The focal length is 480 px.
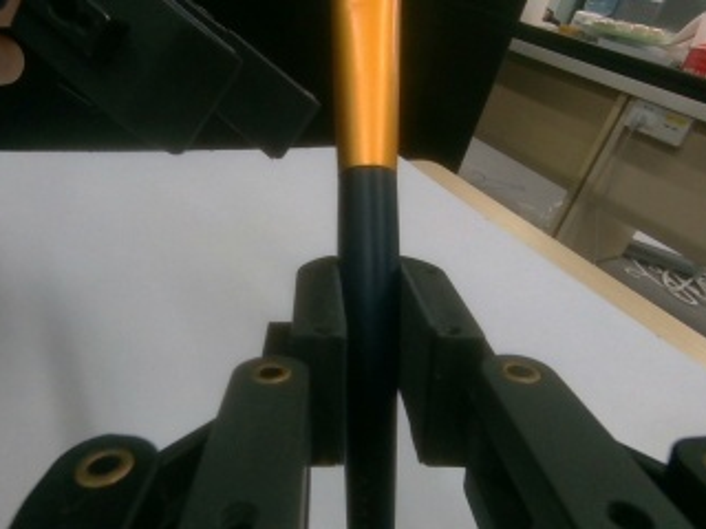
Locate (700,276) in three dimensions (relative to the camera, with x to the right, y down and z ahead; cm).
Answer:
(147.7, 5.2, 213.1)

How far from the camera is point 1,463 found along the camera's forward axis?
0.198m

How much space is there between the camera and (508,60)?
71.22 inches

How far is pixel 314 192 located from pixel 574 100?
145.8cm

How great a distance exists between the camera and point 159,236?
1.183 ft

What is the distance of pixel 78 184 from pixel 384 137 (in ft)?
1.280

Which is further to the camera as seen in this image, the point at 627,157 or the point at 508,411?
the point at 627,157

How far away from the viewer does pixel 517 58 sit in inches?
70.16

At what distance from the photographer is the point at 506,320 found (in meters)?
0.381

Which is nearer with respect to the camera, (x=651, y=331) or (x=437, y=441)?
(x=437, y=441)

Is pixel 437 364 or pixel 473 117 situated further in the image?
pixel 473 117

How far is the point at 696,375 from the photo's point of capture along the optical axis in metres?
0.381

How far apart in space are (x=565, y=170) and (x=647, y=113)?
11.88 inches

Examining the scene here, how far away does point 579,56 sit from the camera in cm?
116.8

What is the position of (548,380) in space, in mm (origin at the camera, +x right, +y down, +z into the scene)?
(27, 16, 69)

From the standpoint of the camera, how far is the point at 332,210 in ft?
1.520

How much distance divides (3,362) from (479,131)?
1.954m
